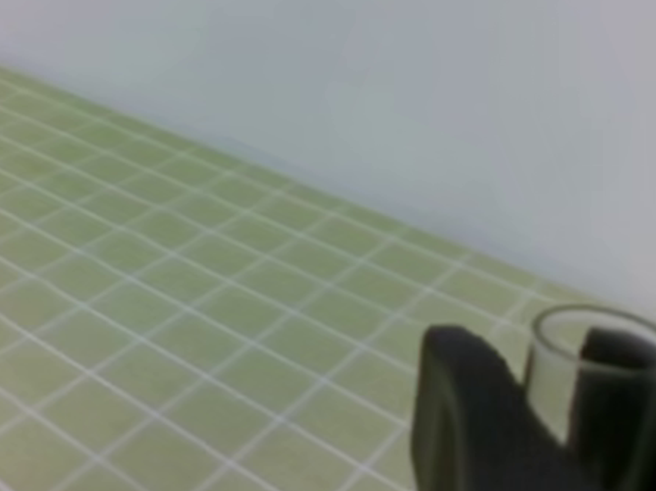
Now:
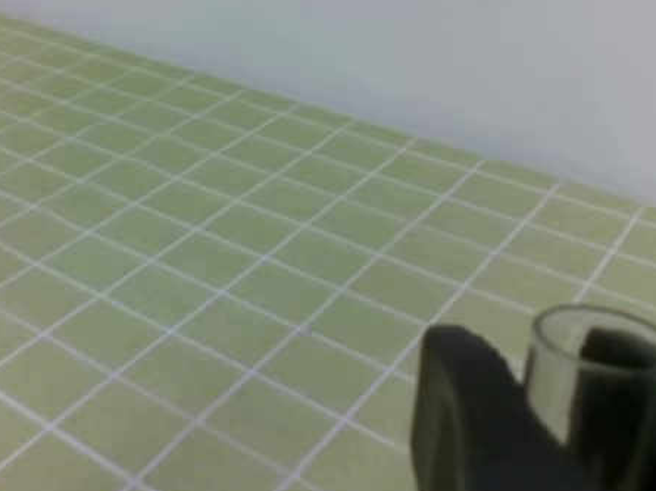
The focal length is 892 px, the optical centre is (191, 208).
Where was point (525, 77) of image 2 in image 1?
[514, 178]
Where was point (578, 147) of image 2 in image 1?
[563, 249]
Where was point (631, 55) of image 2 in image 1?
[617, 166]
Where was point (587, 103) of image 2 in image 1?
[573, 208]
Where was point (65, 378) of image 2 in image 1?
[49, 459]
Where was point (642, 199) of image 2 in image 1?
[622, 304]
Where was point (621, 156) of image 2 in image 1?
[603, 261]
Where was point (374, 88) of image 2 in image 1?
[369, 175]
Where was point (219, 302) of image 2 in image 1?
[204, 386]
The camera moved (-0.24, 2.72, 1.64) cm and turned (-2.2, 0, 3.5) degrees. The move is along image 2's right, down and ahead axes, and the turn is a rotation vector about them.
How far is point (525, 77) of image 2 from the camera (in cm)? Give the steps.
Match in image 1: (514, 178)
Lens distortion: small
With the camera's turn undone = (514, 178) rotated by (2.2, 0, -3.5) degrees = (511, 124)
Parallax in y = 124 − 77 = 47 px
Pixels from centre = 124 − 208 = -84 px
Depth = (focal length × move down − pixels from centre × move ahead) ÷ parallax = (892 × 2.72 − (-84) × 1.64) ÷ 47 = (2426.24 − (-137.76)) ÷ 47 = 2564 ÷ 47 = 54.6 cm
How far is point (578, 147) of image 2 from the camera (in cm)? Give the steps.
Match in image 1: (563, 249)
Lens distortion: small
With the camera's turn undone = (563, 249) rotated by (2.2, 0, -3.5) degrees = (564, 192)
Parallax in y = 192 − 147 = 45 px
Pixels from centre = 192 − 208 = -16 px
Depth = (focal length × move down − pixels from centre × move ahead) ÷ parallax = (892 × 2.72 − (-16) × 1.64) ÷ 45 = (2426.24 − (-26.24)) ÷ 45 = 2452.48 ÷ 45 = 54.5 cm
